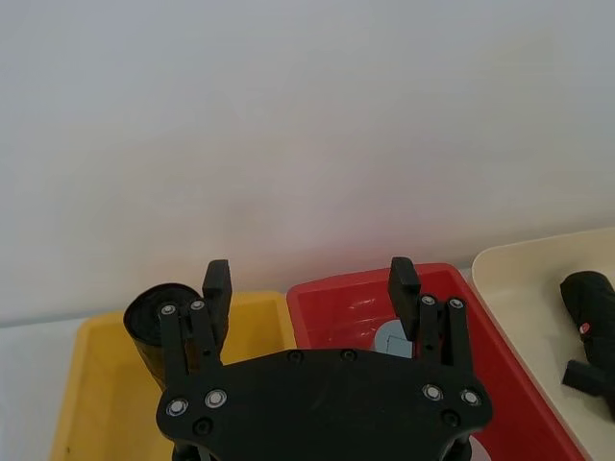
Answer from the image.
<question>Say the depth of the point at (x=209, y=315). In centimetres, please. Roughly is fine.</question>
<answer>Approximately 15cm.</answer>
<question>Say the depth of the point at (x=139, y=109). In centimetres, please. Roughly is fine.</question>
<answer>Approximately 29cm.</answer>
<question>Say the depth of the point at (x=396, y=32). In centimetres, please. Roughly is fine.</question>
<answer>Approximately 28cm.</answer>
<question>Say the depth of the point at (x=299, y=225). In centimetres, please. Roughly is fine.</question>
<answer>Approximately 40cm.</answer>
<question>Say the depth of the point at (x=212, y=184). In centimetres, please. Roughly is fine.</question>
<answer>Approximately 35cm.</answer>
